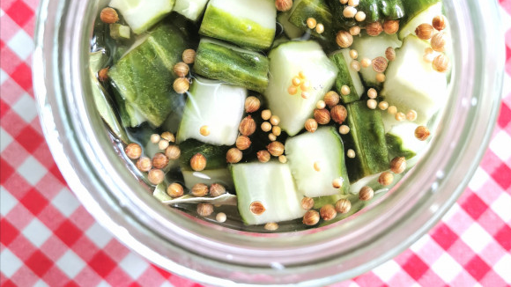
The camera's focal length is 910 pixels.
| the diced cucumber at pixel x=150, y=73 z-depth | 18.9cm. |
